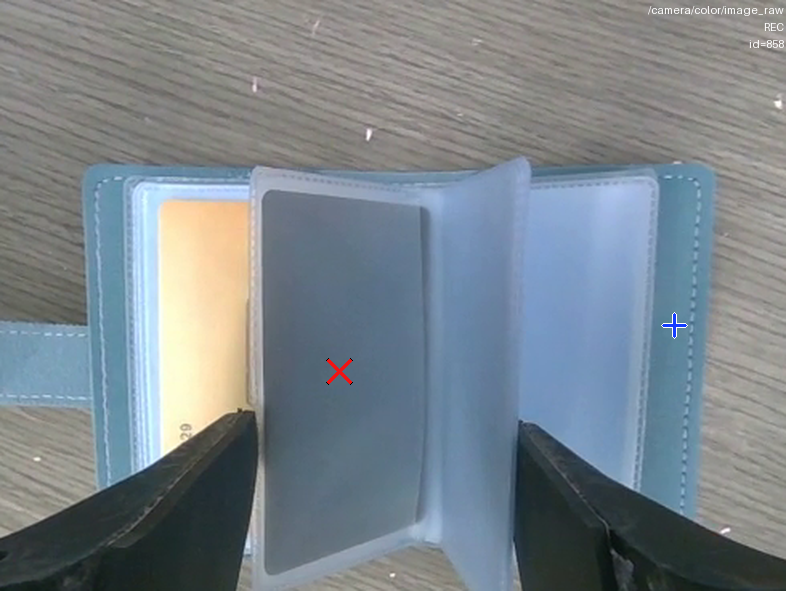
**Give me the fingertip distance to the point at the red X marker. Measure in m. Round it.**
0.02 meters

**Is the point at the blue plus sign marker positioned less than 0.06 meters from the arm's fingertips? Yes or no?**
no

